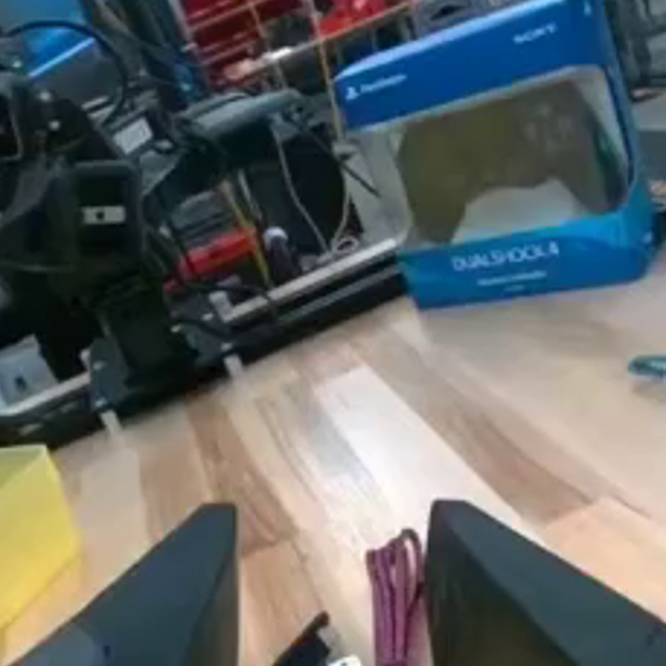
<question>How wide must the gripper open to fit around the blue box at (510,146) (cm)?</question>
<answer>17.7</answer>
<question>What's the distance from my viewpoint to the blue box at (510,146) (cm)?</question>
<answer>62.0</answer>
